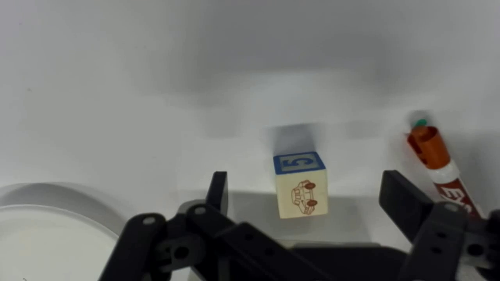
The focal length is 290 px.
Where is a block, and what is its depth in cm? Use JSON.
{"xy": [299, 167], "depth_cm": 17.3}
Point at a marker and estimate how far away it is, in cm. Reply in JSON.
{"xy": [424, 139], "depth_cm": 17.6}
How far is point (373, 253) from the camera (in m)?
0.093
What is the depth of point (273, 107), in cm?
18.3
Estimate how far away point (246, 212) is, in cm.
20.8
